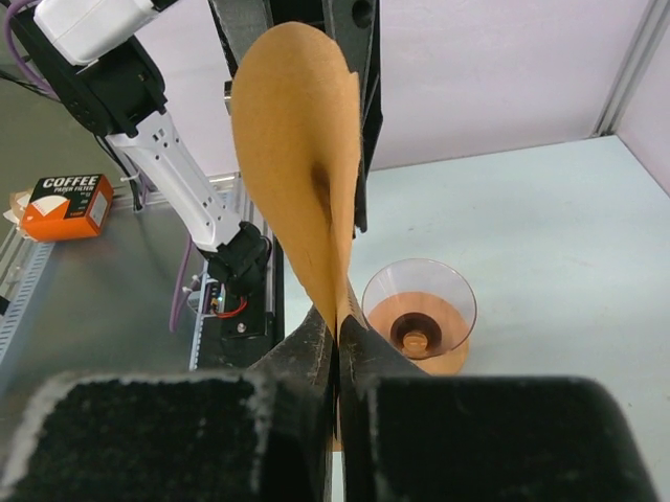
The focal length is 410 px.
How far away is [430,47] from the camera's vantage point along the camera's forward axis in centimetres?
73.5

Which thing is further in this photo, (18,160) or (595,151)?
(18,160)

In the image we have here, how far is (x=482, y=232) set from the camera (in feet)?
2.398

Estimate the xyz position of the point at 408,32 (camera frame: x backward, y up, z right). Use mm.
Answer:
(-712, 387, 121)

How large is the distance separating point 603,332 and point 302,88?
0.648 meters

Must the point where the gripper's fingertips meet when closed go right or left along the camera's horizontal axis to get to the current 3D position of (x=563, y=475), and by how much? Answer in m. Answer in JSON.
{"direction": "right", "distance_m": 0.018}

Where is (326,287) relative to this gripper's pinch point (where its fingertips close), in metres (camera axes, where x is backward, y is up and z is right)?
(0.035, 0.008, -0.003)

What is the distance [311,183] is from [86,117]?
1.402 feet

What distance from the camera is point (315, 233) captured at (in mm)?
115

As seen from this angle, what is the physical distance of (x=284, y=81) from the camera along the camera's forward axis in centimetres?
10.1

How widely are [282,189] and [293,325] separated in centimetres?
57.3

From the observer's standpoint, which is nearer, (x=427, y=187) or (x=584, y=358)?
(x=584, y=358)

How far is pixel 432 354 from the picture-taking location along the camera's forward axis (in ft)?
1.517

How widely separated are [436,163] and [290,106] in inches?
31.45

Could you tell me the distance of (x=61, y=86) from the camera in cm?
40.2

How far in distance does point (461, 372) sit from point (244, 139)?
1.812 feet

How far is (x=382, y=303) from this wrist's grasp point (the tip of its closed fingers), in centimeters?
33.9

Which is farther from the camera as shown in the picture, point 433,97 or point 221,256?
point 433,97

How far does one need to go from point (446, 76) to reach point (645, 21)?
346 millimetres

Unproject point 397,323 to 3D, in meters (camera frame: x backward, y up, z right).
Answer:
(-0.487, -0.083, 0.069)

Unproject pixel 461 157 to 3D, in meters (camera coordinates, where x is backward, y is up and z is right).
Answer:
(-0.937, 0.221, 0.279)

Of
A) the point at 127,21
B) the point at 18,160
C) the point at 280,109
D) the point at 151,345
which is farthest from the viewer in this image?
the point at 18,160

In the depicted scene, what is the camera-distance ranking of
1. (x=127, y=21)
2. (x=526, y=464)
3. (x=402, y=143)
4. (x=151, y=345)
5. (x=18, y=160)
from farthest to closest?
(x=18, y=160) > (x=402, y=143) > (x=151, y=345) > (x=127, y=21) > (x=526, y=464)

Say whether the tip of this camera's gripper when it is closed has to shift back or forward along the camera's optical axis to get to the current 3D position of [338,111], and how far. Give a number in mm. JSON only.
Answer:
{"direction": "back", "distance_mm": 46}

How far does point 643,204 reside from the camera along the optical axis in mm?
726

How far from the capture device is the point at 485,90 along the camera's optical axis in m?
0.808

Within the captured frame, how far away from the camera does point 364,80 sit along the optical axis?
162 millimetres
